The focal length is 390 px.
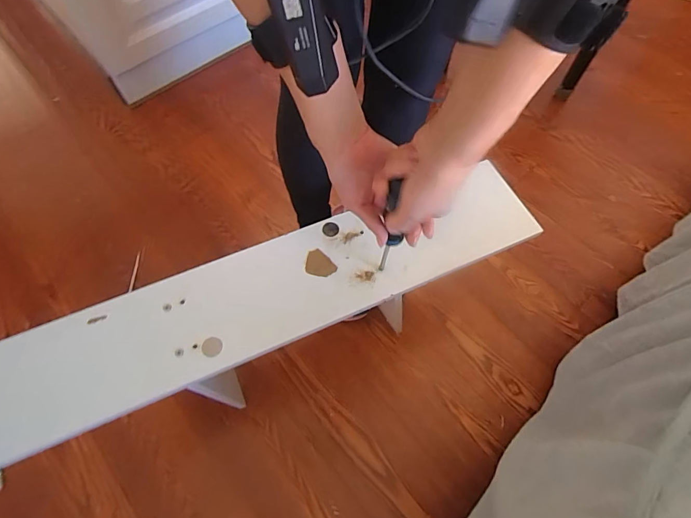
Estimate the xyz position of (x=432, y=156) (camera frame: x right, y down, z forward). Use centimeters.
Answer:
(6.6, -7.8, 30.0)

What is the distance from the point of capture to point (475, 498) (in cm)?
67.8

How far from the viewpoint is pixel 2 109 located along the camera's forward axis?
109.3 cm

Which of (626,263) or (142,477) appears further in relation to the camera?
(626,263)

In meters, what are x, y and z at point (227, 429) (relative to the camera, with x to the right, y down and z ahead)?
(-0.219, 0.315, 0.720)

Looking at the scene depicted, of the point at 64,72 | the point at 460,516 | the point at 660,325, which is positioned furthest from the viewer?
the point at 64,72

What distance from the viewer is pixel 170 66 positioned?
0.99 m

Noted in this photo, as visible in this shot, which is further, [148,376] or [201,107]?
[201,107]

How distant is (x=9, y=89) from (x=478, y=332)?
1424 millimetres

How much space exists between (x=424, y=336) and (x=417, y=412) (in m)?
0.15

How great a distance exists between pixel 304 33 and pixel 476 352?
2.264 ft

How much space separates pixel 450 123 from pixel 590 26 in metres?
0.09

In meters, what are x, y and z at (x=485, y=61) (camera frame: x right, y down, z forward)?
(0.091, -0.128, 0.253)

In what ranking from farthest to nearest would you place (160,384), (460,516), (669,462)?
1. (460,516)
2. (160,384)
3. (669,462)

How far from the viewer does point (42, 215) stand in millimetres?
914

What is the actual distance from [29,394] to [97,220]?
573mm

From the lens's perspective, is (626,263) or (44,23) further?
(44,23)

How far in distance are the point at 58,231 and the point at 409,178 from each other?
92.0cm

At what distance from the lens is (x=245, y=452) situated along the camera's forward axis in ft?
2.36

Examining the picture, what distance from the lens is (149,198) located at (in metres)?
0.93

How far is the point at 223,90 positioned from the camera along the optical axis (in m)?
1.04

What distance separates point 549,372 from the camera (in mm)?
758

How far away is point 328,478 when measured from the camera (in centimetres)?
69.4
